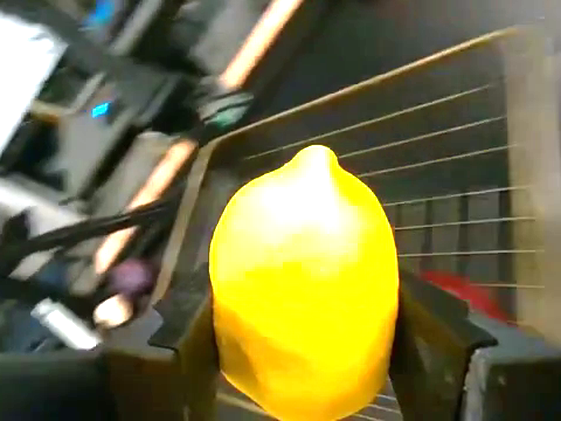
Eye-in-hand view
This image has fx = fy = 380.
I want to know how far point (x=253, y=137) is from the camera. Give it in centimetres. Roughly 35.8 cm from the viewpoint.
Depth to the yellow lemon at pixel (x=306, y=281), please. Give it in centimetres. 7.7 cm or so.
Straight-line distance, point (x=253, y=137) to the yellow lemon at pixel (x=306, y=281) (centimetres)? They're about 29.5 cm apart.
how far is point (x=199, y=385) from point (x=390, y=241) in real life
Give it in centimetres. Around 5.1 cm, point to point.
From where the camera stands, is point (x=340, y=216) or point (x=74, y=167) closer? Point (x=340, y=216) is closer.
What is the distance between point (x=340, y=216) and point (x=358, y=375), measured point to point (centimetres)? Roughly 3.4 cm.
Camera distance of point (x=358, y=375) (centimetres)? Roughly 8.0 cm from the viewpoint.
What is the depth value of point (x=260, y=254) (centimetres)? Maybe 8.0 cm.
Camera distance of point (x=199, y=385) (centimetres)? It's 6.9 cm away.
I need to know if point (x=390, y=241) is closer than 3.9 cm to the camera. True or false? False
